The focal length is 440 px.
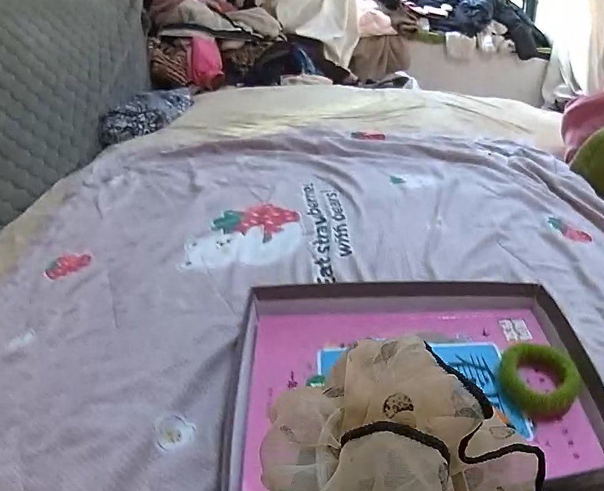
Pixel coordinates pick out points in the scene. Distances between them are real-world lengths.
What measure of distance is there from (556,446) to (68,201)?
30.82 inches

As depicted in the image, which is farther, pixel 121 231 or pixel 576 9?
pixel 576 9

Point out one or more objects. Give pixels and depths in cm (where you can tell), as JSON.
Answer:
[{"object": "beige sheer scrunchie", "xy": [399, 472], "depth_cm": 7.0}, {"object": "pink-lined tray", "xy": [287, 359], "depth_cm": 36.9}, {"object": "green ring", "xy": [540, 379]}]

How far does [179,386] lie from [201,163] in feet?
1.719

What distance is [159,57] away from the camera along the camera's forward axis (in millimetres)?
1585

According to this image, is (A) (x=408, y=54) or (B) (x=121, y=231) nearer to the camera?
(B) (x=121, y=231)

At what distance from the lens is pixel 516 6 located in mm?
2556

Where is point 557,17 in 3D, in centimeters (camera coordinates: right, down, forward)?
(170.7, -179.0, 246.7)

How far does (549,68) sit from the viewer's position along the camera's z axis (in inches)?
96.03

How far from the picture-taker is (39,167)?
0.872 meters

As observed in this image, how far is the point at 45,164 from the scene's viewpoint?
89.6cm

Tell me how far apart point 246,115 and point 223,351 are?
955mm

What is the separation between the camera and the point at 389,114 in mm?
1163

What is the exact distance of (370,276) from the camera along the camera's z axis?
18.70 inches

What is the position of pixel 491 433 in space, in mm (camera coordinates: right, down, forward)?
(46, 44, 91)

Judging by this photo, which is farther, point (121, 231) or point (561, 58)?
point (561, 58)

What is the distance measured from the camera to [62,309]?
44.6 centimetres

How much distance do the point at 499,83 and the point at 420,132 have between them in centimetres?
201.9
